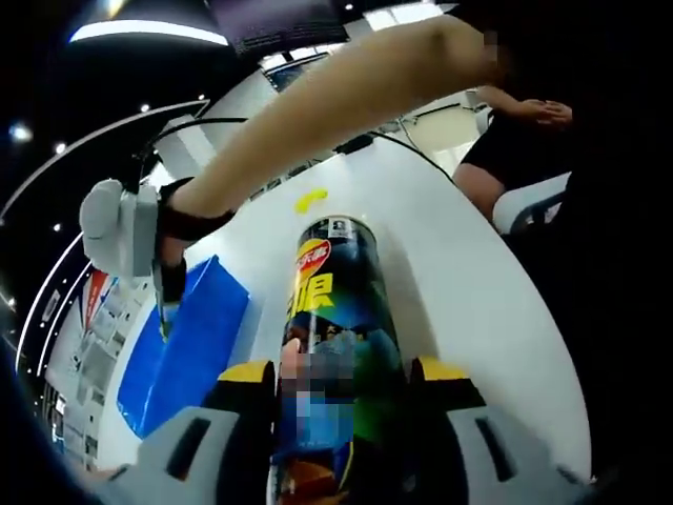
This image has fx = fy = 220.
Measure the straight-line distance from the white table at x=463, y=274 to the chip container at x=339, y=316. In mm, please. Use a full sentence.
Measured point to point, the white table at x=463, y=274 and the chip container at x=339, y=316 are 113 mm apart.
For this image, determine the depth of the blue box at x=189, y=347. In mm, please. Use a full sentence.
From the lens, the blue box at x=189, y=347 is about 161 mm away.
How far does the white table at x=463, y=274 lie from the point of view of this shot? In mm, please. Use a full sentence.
As far as I can tell, the white table at x=463, y=274 is 154 mm from the camera.
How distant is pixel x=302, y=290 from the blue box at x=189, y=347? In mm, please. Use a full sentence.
A string stretched from the blue box at x=189, y=347 to pixel x=302, y=290 would measure 151 mm.
